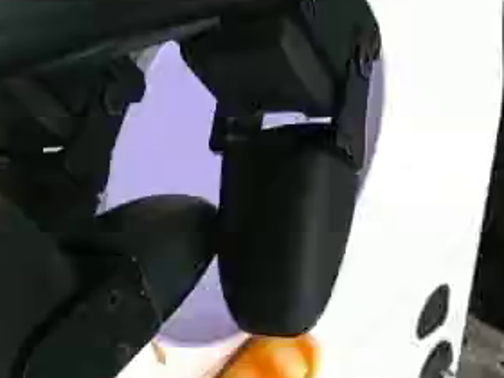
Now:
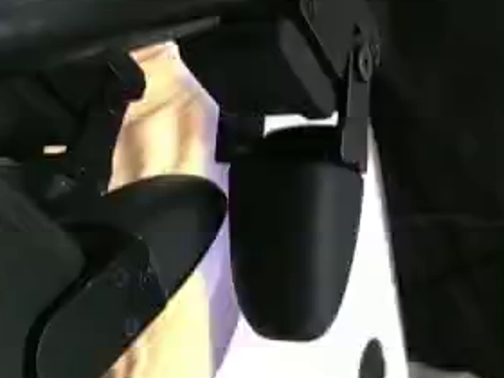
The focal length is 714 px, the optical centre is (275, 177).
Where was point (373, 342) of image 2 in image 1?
[442, 288]
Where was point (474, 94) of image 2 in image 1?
out of view
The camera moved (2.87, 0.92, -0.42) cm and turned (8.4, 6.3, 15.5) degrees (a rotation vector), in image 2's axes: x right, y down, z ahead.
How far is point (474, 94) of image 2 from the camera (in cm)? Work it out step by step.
In image 1: out of view, so can't triangulate
Depth by eye ≈ 87.4 cm
